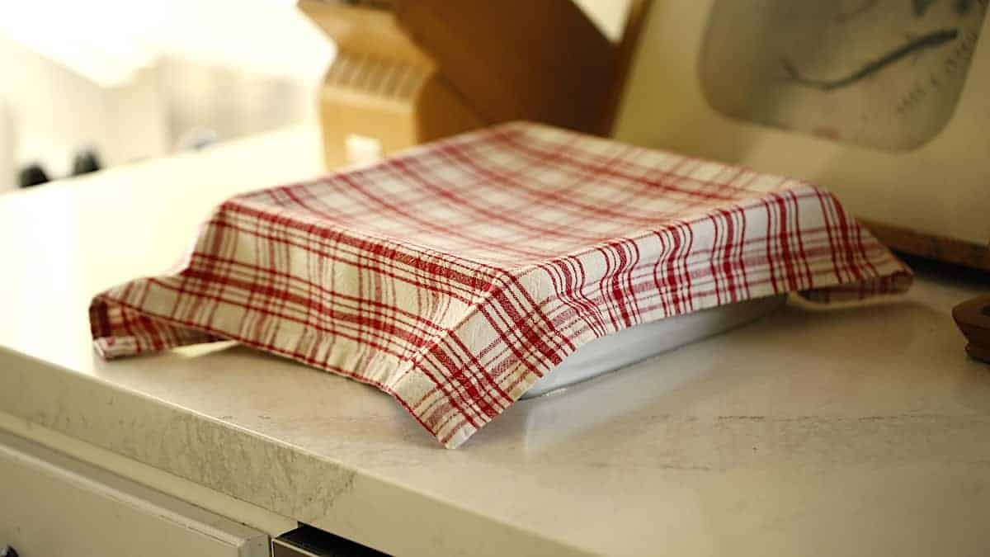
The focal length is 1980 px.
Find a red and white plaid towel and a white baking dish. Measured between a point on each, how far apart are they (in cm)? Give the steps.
Red and white plaid towel: at (488, 266), depth ≈ 115.8 cm
White baking dish: at (650, 342), depth ≈ 123.1 cm
Difference in the image plane ≈ 11.1 cm
Depth difference = 123.1 − 115.8 = 7.3 cm
Total distance = √(difference in the image plane² + depth difference²) = √(11.1² + 7.3²) = 13.3 cm
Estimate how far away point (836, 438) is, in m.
1.130
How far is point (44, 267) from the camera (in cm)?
138.9
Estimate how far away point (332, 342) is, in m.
1.220
